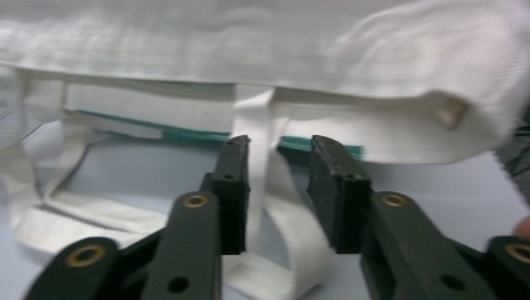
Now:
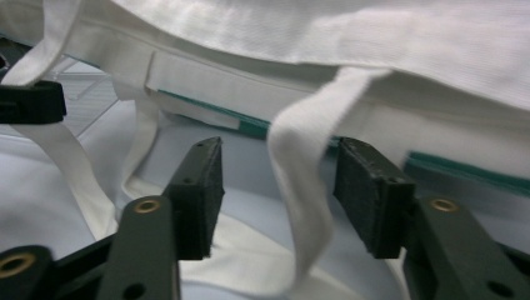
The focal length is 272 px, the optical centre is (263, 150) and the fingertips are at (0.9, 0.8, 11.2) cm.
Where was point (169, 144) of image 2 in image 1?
[98, 158]
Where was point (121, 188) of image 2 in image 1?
[45, 199]
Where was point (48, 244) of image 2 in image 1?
out of view
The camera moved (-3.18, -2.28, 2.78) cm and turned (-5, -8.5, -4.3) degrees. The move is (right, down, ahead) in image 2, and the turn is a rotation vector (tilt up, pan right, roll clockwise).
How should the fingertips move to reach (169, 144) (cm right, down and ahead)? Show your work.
Same point in image 1: (98, 158)
Lens distortion: small
Corrected for the turn = (98, 158) rotated by (5, 8.5, 4.3) degrees = (149, 124)
Shift in x = 149 - 169 = -20 px
Pixels from centre = 149 - 263 = -114 px
Depth = (focal length * move right - pixels from centre * move ahead) / shift = (272 * (-3.18) - (-114) * 2.78) / (-20) = (-864.96 - (-316.92)) / (-20) = -548.04 / (-20) = 27.4 cm
Right of the camera = (x - centre x) * depth / focal length = (169 - 263) * 27.4 / 272 = -9.5 cm
Down from the camera = (y - centre y) * depth / focal length = (144 - 150) * 27.4 / 272 = -0.6 cm
From the fingertips = (right, down, depth) - fingertips = (-9.5, -0.6, 27.4) - (0.9, 0.8, 11.2) = (-10.4, -1.4, 16.2) cm
Is that point where the fingertips would close? no
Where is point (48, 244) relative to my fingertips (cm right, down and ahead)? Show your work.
Same point in image 1: out of view, so can't triangulate
Estimated depth ~ 21.4 cm
Right of the camera ~ -17.1 cm
Down from the camera ~ 7.5 cm
From the fingertips = (right, down, depth) - fingertips = (-17.1, 7.5, 21.4) - (0.9, 0.8, 11.2) = (-18.0, 6.7, 10.2) cm
Is that point where the fingertips would close? no
